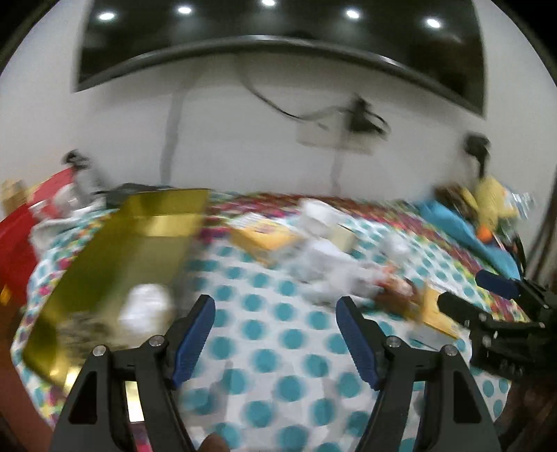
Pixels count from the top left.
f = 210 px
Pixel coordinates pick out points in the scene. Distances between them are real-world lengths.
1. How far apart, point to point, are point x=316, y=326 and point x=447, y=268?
26.5cm
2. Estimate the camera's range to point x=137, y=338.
12.5cm
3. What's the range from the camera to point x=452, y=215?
35.0cm
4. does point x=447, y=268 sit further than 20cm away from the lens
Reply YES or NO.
YES
